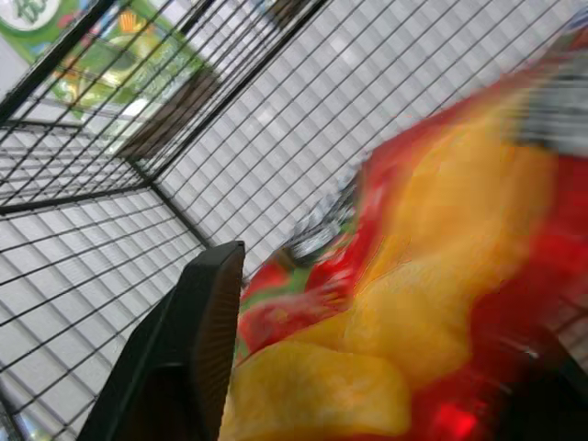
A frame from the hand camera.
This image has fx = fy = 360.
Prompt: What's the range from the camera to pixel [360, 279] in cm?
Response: The depth is 9.5 cm.

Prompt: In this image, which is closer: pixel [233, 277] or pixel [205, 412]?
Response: Pixel [205, 412] sits closer.

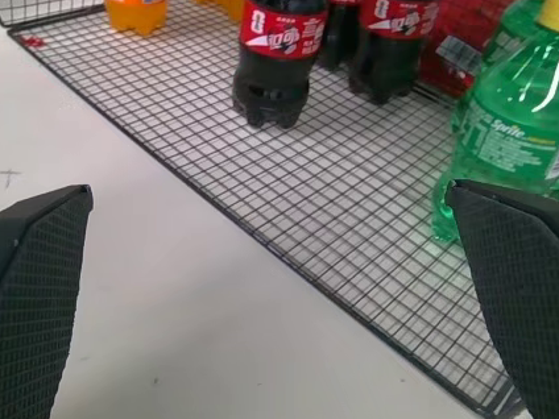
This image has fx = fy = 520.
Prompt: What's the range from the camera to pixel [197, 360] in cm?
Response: The depth is 25.3 cm.

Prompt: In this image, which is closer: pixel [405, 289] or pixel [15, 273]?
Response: Pixel [15, 273] sits closer.

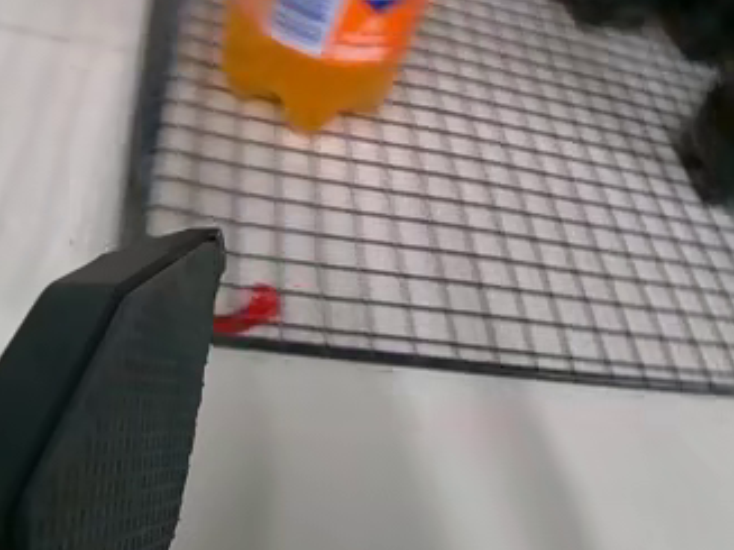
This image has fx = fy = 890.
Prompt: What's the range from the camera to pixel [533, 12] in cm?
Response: The depth is 41.5 cm.

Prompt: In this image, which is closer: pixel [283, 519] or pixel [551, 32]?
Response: Pixel [283, 519] sits closer.

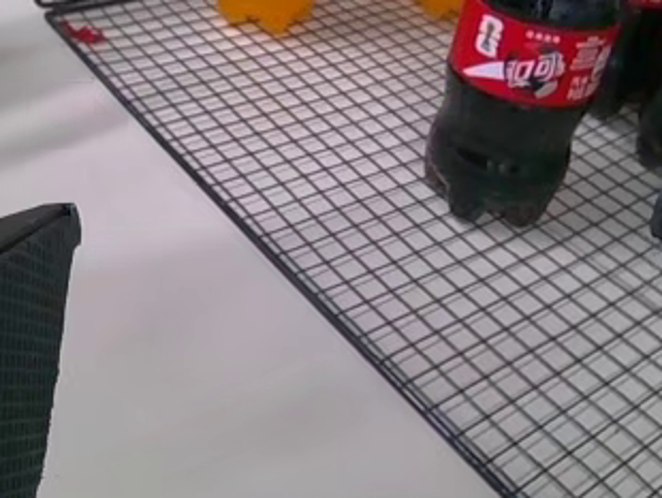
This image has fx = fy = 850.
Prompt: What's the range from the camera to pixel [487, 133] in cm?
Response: The depth is 33.5 cm.

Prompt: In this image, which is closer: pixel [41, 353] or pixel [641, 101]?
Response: Pixel [41, 353] sits closer.

